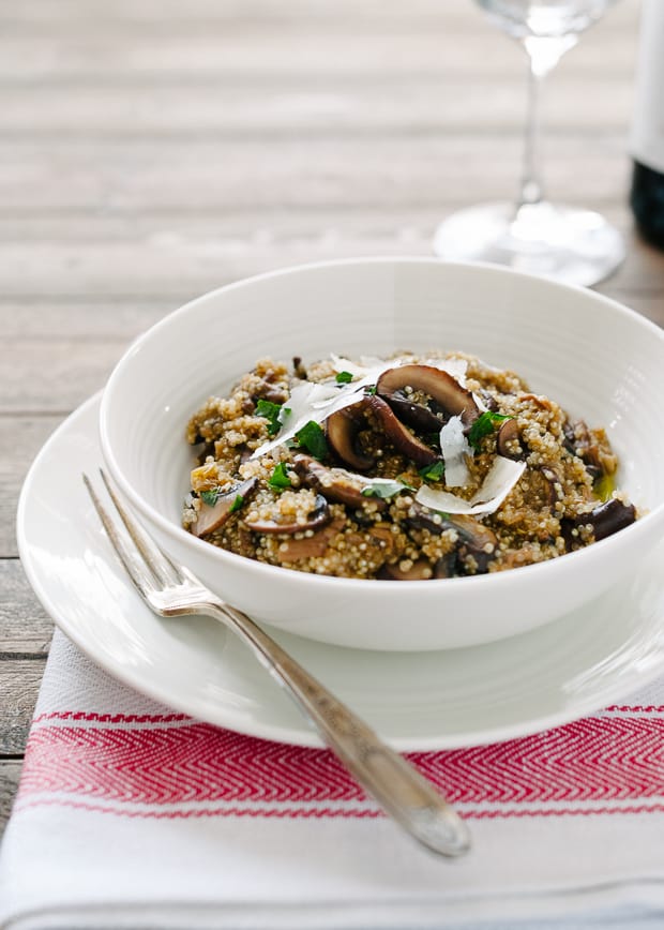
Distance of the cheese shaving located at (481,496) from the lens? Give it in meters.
0.492 meters
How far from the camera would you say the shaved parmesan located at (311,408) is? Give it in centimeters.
51.1 centimeters
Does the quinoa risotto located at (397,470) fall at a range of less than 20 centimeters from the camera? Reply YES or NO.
NO
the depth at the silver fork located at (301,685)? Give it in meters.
0.437 meters
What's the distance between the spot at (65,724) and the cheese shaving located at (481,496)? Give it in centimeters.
14.4 centimeters
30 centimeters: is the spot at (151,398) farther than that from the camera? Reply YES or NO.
YES
